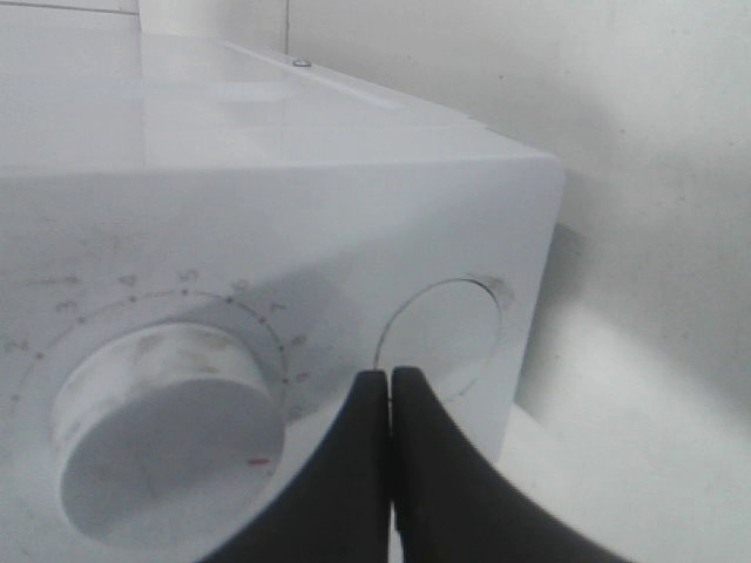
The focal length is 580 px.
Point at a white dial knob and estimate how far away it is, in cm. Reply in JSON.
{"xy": [166, 435], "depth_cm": 9.5}
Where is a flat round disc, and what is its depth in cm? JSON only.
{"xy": [440, 340], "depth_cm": 13.7}
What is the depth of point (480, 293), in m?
0.138
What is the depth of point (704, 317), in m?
0.127
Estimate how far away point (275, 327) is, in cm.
11.4
